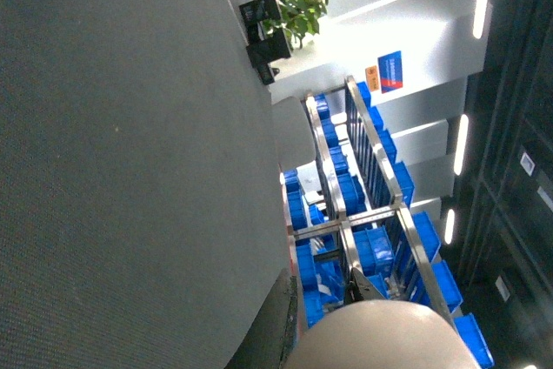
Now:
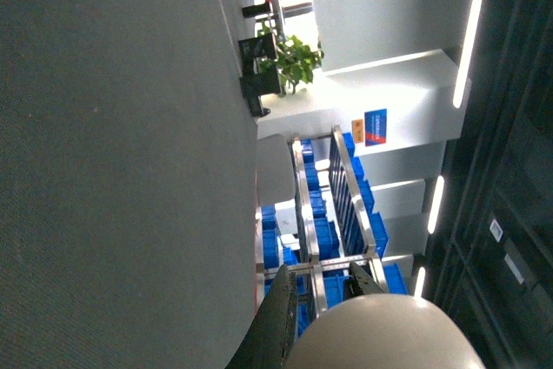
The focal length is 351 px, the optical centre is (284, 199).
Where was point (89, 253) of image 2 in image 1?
[138, 276]
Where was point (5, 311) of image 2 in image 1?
[77, 353]
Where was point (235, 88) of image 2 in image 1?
[243, 59]
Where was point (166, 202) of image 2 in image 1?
[197, 201]
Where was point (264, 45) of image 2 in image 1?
[267, 6]
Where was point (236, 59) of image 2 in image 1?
[240, 27]
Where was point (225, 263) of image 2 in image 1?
[260, 244]
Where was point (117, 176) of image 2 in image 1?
[149, 190]
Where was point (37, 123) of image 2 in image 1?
[67, 161]
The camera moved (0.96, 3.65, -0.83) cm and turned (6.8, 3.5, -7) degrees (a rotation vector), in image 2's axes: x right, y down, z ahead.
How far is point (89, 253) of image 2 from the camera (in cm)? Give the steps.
Match in image 1: (138, 276)
Lens distortion: small
Without the rotation = (138, 276) rotated by (-6.8, -3.5, 7) degrees = (96, 303)
Shift in y = 303 − 253 = 50 px
Pixels from centre = 303 − 199 = 104 px
Depth = (focal length × move down − pixels from centre × move ahead) / shift = (351 × 3.65 − 104 × (-0.83)) / 50 = (1281.15 − (-86.32)) / 50 = 1367.47 / 50 = 27.3 cm
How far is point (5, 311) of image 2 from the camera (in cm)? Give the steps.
Match in image 1: (77, 353)
Lens distortion: small
Without the rotation = (77, 353) rotated by (-6.8, -3.5, 7) degrees = (11, 382)
Shift in y = 382 − 311 = 71 px
Pixels from centre = 382 − 199 = 183 px
Depth = (focal length × move down − pixels from centre × move ahead) / shift = (351 × 3.65 − 183 × (-0.83)) / 71 = (1281.15 − (-151.89)) / 71 = 1433.04 / 71 = 20.2 cm
